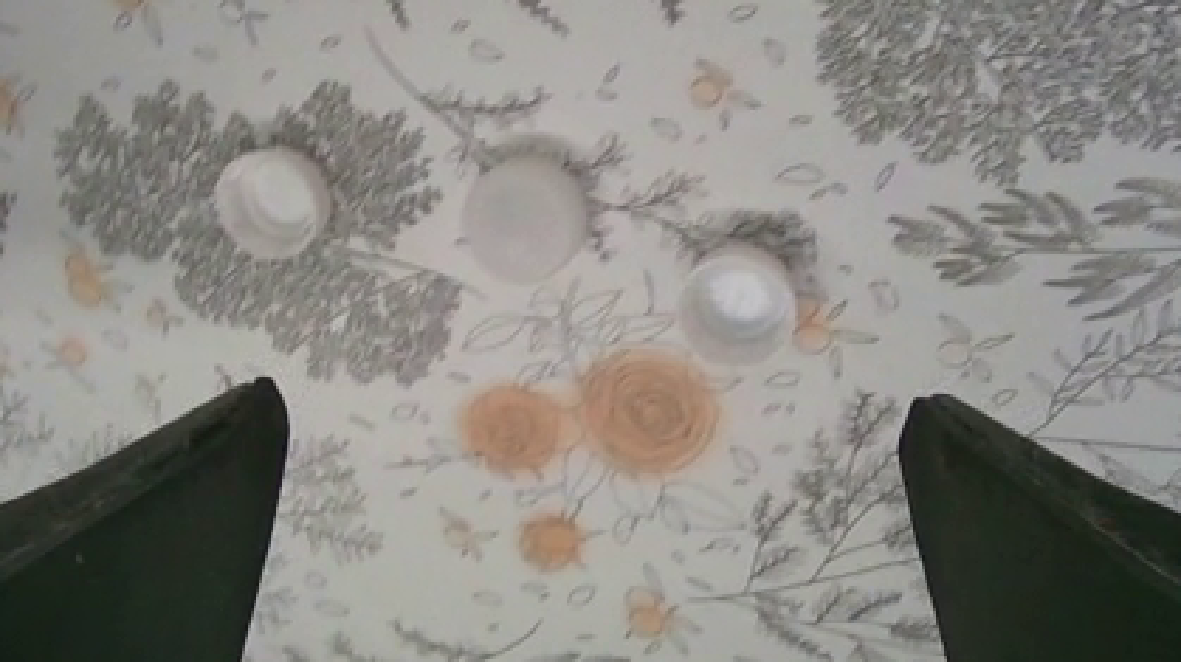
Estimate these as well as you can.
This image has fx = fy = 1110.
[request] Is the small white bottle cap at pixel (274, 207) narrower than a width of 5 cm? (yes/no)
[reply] Yes.
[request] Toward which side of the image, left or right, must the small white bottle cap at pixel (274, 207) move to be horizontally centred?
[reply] Right.
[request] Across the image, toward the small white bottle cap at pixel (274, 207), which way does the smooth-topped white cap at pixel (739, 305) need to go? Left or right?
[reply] Left.
